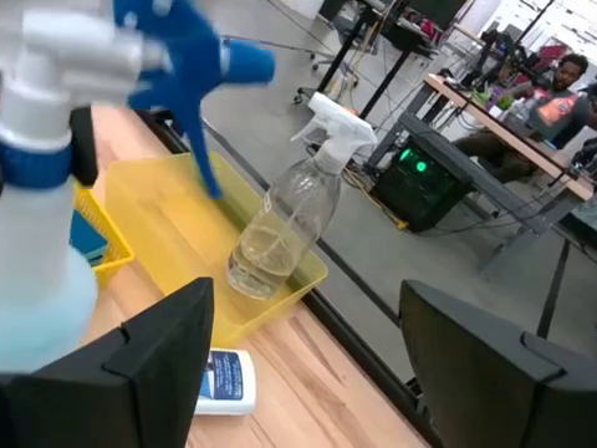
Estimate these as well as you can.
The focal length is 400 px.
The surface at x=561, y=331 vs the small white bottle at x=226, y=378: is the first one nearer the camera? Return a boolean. false
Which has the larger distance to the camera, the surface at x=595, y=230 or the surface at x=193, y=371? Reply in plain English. My answer is the surface at x=595, y=230.
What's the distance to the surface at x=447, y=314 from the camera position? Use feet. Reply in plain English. 0.3 ft or so.
